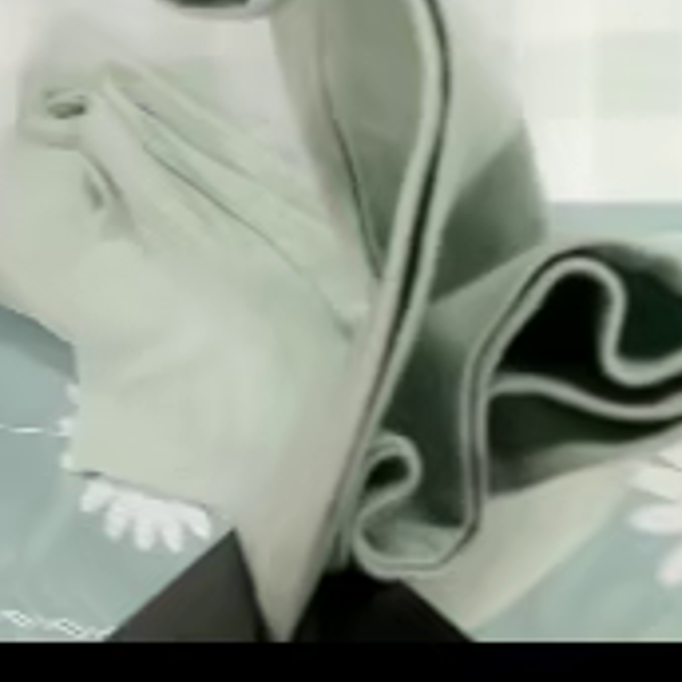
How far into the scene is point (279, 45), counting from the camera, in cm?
Close to 48.6 cm.
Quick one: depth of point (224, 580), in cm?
15.0 cm or so.
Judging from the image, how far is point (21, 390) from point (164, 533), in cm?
12.2 cm
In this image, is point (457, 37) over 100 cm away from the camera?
no
